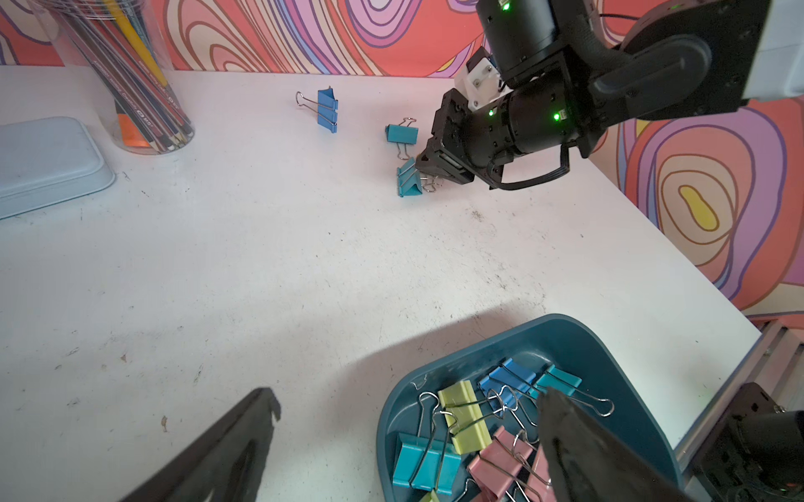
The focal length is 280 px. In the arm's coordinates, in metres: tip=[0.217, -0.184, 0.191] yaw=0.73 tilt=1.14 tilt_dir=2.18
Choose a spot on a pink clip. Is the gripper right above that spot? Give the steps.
Pink clip: at (495, 462)
Where the gripper would land: (346, 448)
Gap right in the image ≈ 0.127 m
Gap up in the image ≈ -0.009 m
Image right, in the arm's axes = (cos(yaw), sin(yaw)) = (cos(0.73), sin(0.73)) = (0.745, 0.667)
Image up, in the arm's axes = (-sin(yaw), cos(yaw)) = (-0.667, 0.745)
Move = gap right · image right + gap up · image up = 0.127 · (0.745, 0.667) + (-0.009) · (-0.667, 0.745) = (0.101, 0.078) m
New position = tip + move = (0.217, -0.184) + (0.101, 0.078) = (0.318, -0.106) m
Length of the move = √(0.101² + 0.078²) = 0.128 m
Lined up (within 0.02 m)? 0.128 ≥ 0.02, so no
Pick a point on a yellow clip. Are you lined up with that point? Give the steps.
Yellow clip: at (473, 440)
Where the gripper would land: (346, 448)
Gap right in the image ≈ 0.102 m
Gap up in the image ≈ 0.005 m
Image right, in the arm's axes = (cos(yaw), sin(yaw)) = (cos(0.73), sin(0.73)) = (0.745, 0.667)
Image up, in the arm's axes = (-sin(yaw), cos(yaw)) = (-0.667, 0.745)
Move = gap right · image right + gap up · image up = 0.102 · (0.745, 0.667) + 0.005 · (-0.667, 0.745) = (0.073, 0.072) m
New position = tip + move = (0.217, -0.184) + (0.073, 0.072) = (0.290, -0.112) m
Length of the move = √(0.073² + 0.072²) = 0.103 m
Lined up (within 0.02 m)? 0.103 ≥ 0.02, so no
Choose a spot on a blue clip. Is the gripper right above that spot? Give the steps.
Blue clip: at (408, 178)
Where the gripper would land: (346, 448)
Gap right in the image ≈ 0.051 m
Gap up in the image ≈ 0.305 m
Image right, in the arm's axes = (cos(yaw), sin(yaw)) = (cos(0.73), sin(0.73)) = (0.745, 0.667)
Image up, in the arm's axes = (-sin(yaw), cos(yaw)) = (-0.667, 0.745)
Move = gap right · image right + gap up · image up = 0.051 · (0.745, 0.667) + 0.305 · (-0.667, 0.745) = (-0.165, 0.261) m
New position = tip + move = (0.217, -0.184) + (-0.165, 0.261) = (0.052, 0.077) m
Length of the move = √((-0.165)² + 0.261²) = 0.309 m
Lined up (within 0.02 m)? 0.309 ≥ 0.02, so no
